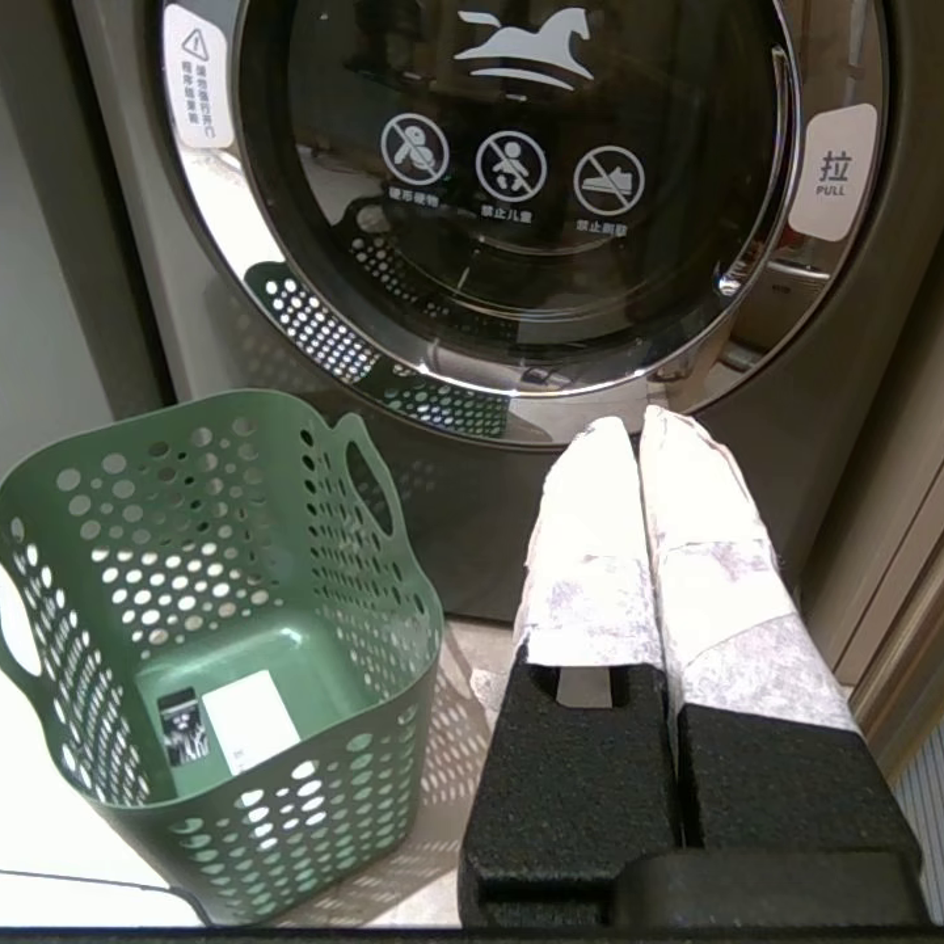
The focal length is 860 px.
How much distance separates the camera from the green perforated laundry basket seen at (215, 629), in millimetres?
953 millimetres.
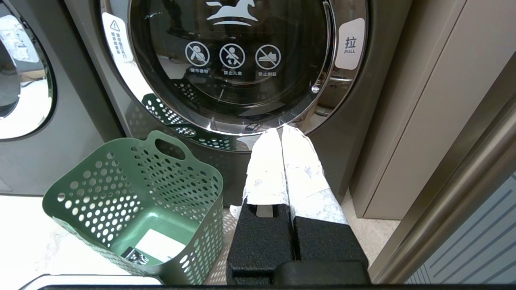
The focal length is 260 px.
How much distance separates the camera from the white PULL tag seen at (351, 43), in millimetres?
505 millimetres.
